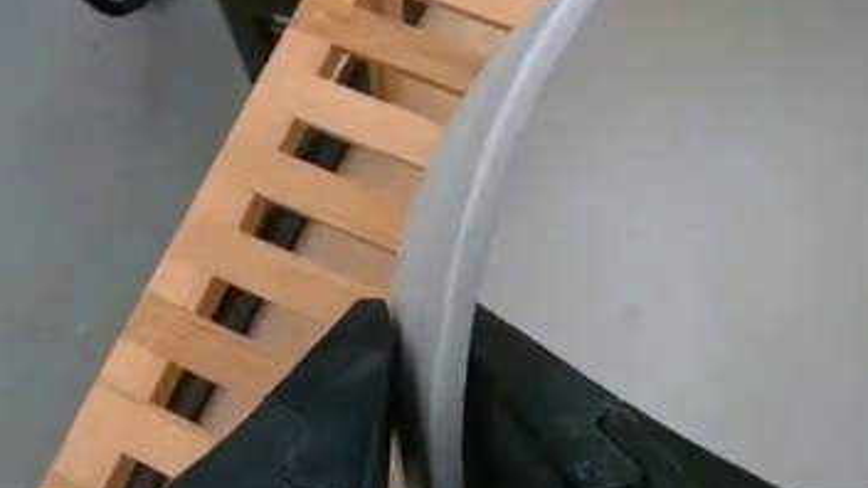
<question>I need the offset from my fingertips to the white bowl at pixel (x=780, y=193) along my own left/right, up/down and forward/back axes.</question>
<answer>7.2cm right, then 0.4cm up, then 4.9cm forward</answer>
